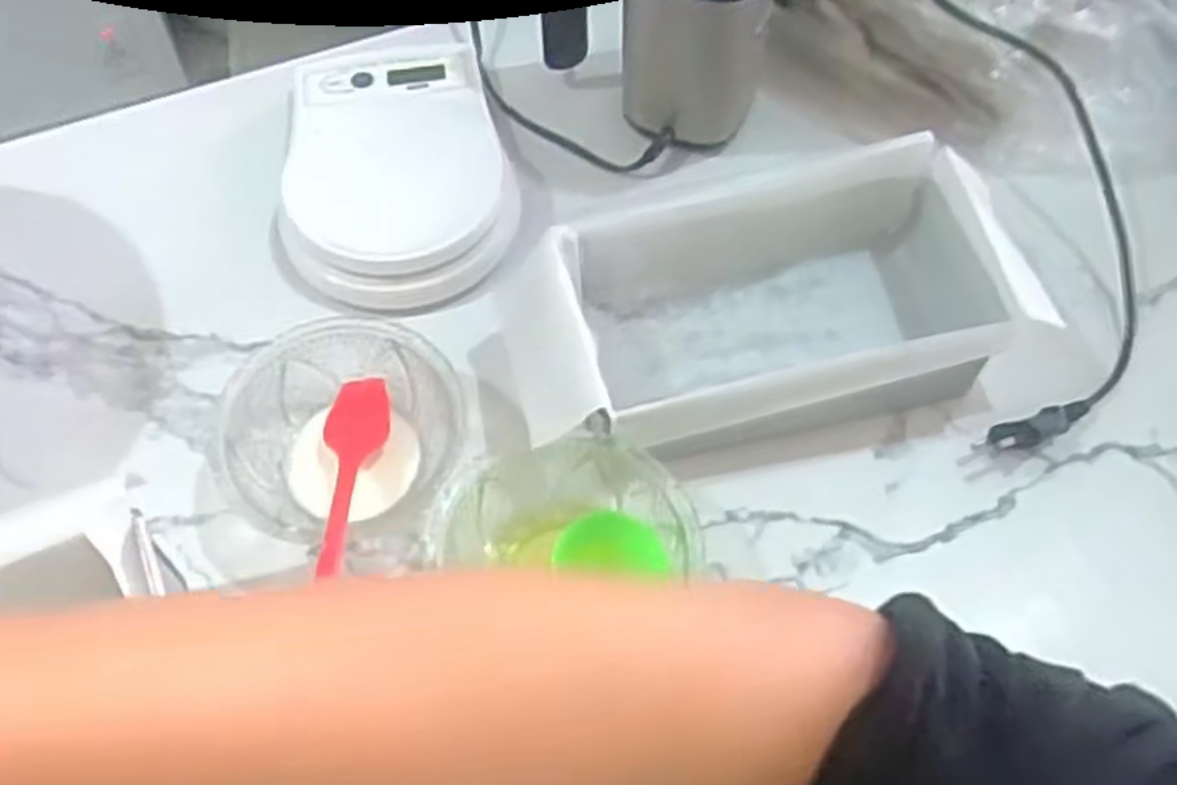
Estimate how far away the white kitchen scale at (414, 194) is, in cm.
63.3
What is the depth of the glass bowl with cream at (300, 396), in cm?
52.8
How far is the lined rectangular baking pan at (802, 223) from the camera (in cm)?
53.7
